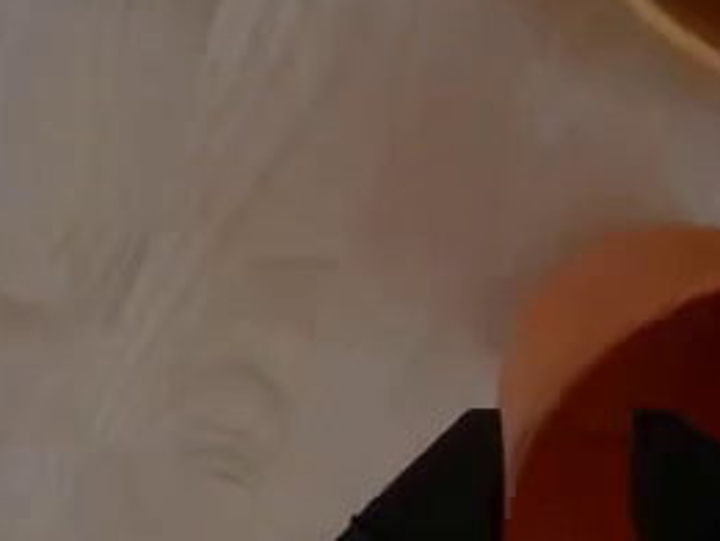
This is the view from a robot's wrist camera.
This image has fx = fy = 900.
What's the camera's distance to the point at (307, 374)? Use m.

about 0.211 meters

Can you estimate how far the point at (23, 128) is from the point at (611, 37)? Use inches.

about 5.0 inches

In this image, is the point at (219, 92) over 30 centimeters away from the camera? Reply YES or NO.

NO

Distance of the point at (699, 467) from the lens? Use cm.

about 8.3 centimeters

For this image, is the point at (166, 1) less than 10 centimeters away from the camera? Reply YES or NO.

NO

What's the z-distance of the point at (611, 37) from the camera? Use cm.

about 18.6 centimeters

